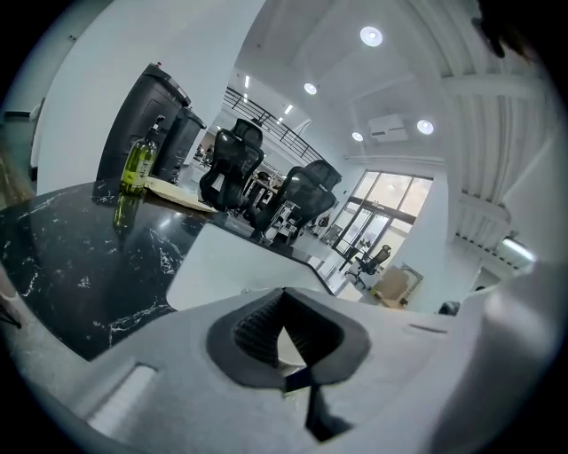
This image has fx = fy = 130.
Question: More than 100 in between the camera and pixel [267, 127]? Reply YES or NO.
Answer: YES

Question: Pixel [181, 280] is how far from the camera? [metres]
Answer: 0.155

